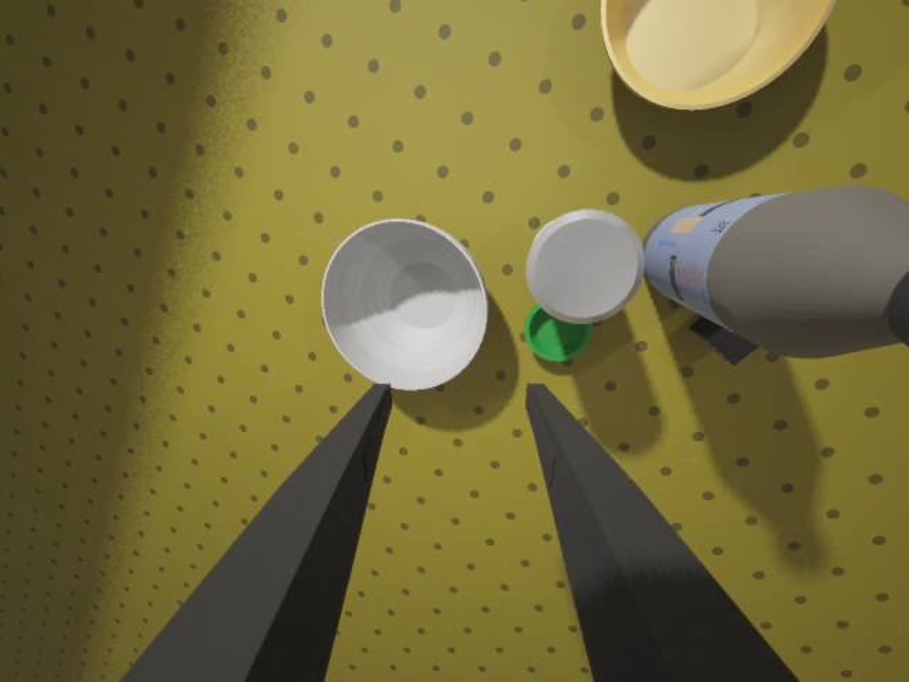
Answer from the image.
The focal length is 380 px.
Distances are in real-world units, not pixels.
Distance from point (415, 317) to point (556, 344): 12.4 centimetres
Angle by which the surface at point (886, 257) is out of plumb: 26°
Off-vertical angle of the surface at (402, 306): 89°
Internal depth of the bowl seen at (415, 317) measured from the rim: 5.7 centimetres
